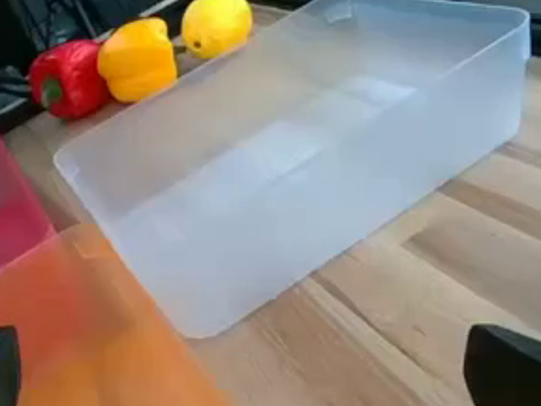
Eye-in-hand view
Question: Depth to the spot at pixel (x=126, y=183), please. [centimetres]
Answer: 45.1 centimetres

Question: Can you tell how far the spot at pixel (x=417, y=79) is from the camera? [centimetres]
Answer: 45.4 centimetres

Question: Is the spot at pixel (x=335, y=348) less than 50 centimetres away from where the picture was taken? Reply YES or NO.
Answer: YES

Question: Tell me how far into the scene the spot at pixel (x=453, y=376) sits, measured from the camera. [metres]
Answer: 0.259 metres

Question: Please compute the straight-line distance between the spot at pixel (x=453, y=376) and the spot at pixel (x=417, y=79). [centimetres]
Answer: 25.3 centimetres

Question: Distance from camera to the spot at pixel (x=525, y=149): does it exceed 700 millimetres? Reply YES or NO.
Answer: NO

